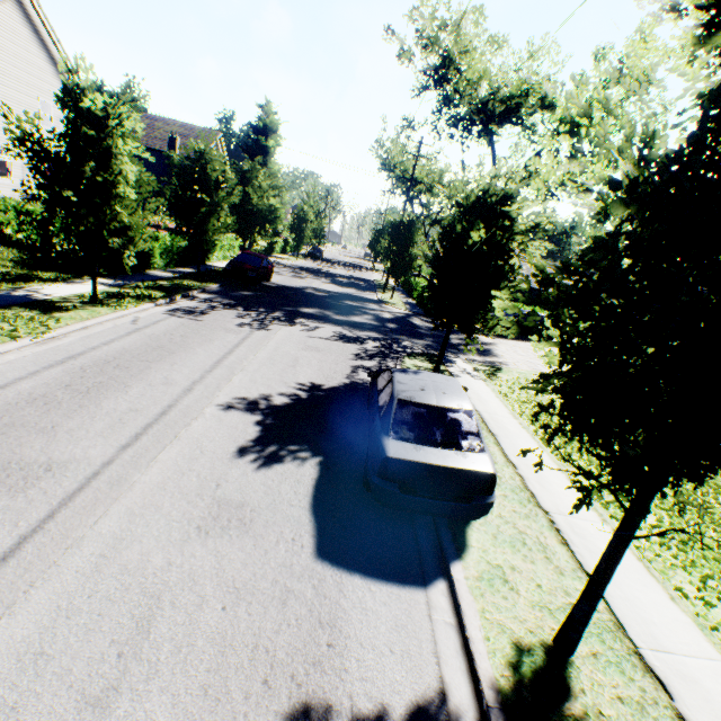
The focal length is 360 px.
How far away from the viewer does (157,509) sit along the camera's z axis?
15.2ft

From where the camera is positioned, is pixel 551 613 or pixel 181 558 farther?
pixel 551 613

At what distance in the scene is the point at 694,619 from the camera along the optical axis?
4816mm

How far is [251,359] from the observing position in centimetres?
1016

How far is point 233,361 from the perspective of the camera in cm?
980

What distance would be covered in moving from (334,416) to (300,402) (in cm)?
88

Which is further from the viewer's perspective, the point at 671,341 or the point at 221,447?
the point at 221,447

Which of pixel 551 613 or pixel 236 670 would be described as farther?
pixel 551 613

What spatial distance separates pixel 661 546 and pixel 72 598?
28.2 feet

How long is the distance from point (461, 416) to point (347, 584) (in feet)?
9.60

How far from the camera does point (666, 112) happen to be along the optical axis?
2191 centimetres

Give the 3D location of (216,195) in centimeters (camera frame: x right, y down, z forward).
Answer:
(-698, -802, 1752)

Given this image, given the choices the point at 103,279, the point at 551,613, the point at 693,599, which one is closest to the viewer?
the point at 551,613

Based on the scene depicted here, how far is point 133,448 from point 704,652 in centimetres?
808

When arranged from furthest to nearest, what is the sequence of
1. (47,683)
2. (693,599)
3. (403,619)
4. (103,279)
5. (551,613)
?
1. (103,279)
2. (693,599)
3. (551,613)
4. (403,619)
5. (47,683)

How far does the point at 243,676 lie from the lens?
10.4 ft

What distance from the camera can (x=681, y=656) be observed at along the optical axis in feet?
13.9

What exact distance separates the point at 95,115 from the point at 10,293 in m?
5.63

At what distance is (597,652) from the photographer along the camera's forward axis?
4.04m

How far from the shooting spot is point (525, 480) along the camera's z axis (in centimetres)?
721

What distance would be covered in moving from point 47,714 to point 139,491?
2.41 metres

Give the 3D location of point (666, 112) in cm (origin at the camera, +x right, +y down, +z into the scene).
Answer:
(1859, -1509, 2191)

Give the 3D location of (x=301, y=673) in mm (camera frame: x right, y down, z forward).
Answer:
(-541, 2857, 3295)
